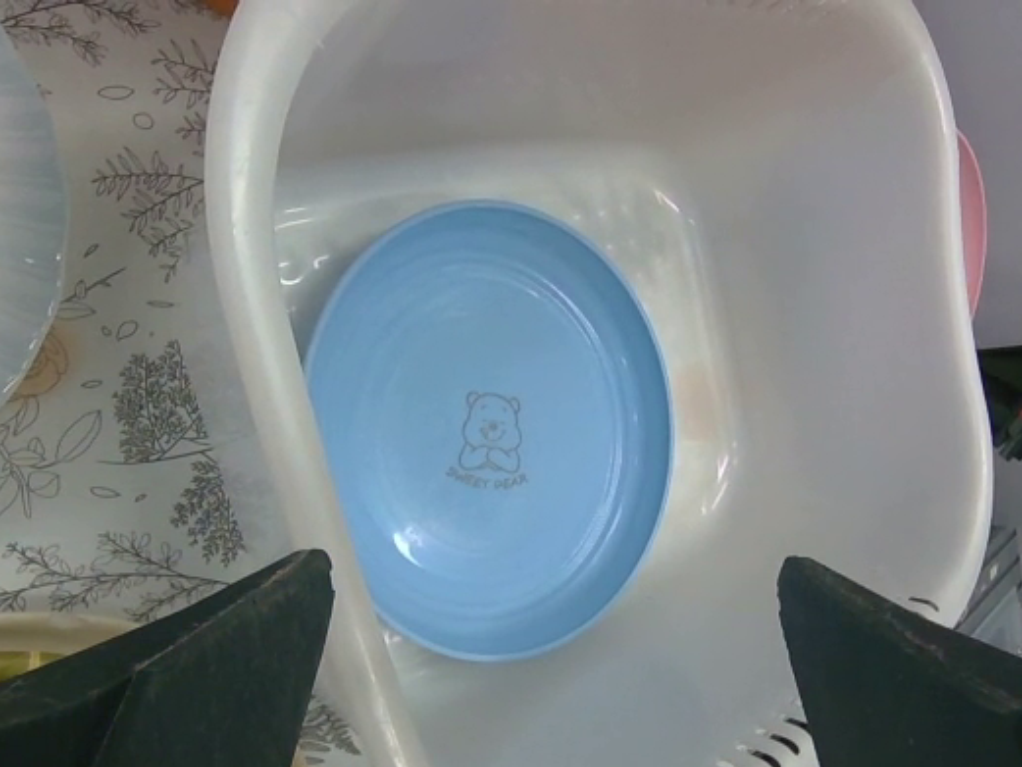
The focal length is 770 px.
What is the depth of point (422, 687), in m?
0.34
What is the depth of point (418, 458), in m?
0.33
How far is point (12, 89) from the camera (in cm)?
22.3
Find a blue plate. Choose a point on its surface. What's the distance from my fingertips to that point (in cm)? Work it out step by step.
Where the fingertips would meet: at (552, 571), depth ≈ 14.9 cm
Blue plate: at (485, 371), depth ≈ 35.0 cm
Forward = object depth - fingertip depth = 35.0 - 14.9 = 20.1 cm
Right of the fingertips ≈ -3.2 cm
Down from the fingertips ≈ -6.6 cm
Distance = √(forward² + right² + down²) = √(20.1² + (-3.2)² + (-6.6)²) = 21.4 cm
